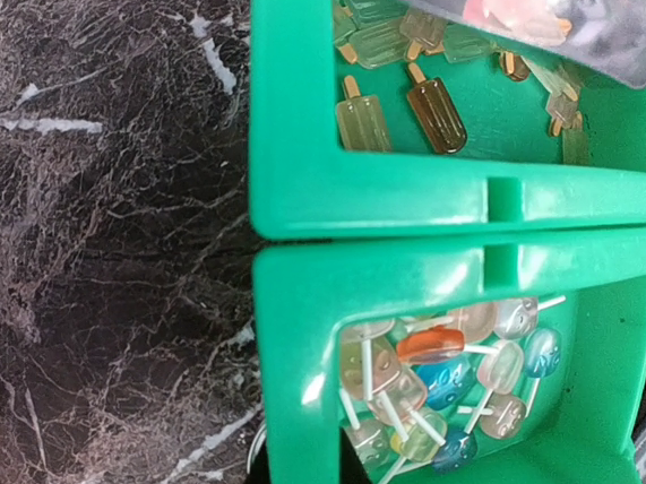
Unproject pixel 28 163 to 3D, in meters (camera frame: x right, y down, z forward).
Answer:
(-0.121, -0.032, 0.125)

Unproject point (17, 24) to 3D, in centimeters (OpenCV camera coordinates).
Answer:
(-13.6, -9.9, 11.7)

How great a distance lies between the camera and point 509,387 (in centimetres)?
14.7

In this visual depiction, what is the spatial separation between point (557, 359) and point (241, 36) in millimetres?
197

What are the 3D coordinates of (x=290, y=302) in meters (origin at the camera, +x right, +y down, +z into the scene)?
(-0.004, 0.007, 0.047)

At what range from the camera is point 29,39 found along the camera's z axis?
120 mm

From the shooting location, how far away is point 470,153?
0.137 metres

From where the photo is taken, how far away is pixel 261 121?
4.4 cm

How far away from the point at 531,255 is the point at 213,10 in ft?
0.488

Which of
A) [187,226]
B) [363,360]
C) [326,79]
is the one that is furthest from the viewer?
[187,226]

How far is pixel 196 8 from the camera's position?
135 mm

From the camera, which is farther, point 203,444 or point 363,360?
point 203,444

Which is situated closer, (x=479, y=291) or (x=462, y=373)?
(x=479, y=291)

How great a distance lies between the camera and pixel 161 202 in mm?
139

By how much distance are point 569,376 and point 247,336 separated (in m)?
0.156

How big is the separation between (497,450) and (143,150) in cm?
20.4

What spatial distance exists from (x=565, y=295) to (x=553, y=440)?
0.075m

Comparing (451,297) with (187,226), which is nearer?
(451,297)

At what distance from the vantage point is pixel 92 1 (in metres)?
0.125

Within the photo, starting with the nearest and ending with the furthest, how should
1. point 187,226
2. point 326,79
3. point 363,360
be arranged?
point 326,79, point 363,360, point 187,226

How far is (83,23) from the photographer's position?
0.125m

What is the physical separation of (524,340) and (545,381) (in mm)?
32

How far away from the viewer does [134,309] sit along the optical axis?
13.9cm
